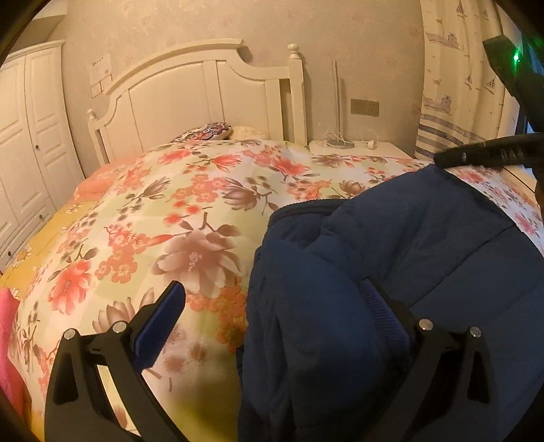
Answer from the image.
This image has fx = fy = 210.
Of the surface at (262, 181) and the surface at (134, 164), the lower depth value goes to the surface at (262, 181).
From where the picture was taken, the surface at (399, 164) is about 0.41 m away.
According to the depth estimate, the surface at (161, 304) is 0.08 m from the camera.
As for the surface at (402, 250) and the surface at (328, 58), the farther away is the surface at (328, 58).
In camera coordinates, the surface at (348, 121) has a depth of 1.02 m.
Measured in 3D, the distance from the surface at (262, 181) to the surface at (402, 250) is 0.24 m.
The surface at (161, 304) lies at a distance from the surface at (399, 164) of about 0.51 m.
